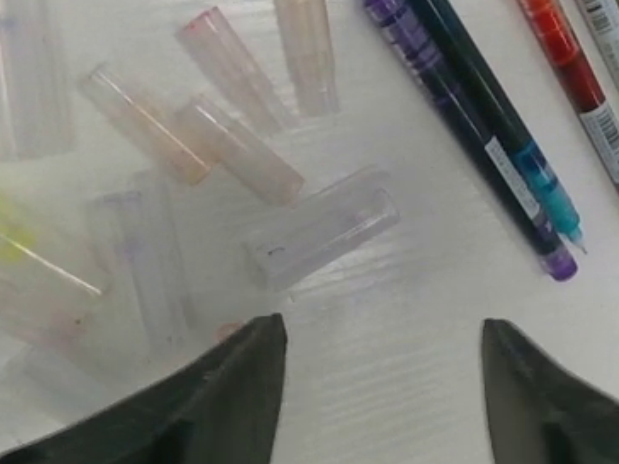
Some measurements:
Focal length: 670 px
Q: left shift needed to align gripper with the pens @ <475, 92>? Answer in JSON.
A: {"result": false}
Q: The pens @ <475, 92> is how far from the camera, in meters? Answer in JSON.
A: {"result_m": 0.186}
